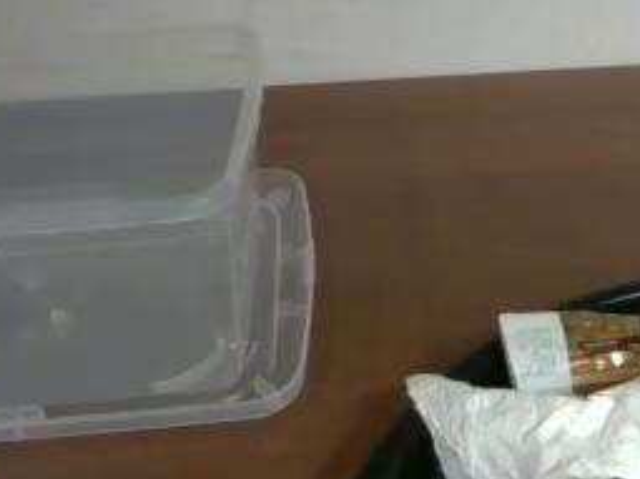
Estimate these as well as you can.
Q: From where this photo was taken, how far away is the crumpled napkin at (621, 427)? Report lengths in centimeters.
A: 26.5
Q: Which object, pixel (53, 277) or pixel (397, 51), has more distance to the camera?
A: pixel (397, 51)
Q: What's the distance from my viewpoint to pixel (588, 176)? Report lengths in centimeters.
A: 47.7
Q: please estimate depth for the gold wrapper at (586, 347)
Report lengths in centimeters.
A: 30.6
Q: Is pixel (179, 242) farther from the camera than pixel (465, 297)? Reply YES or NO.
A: NO.
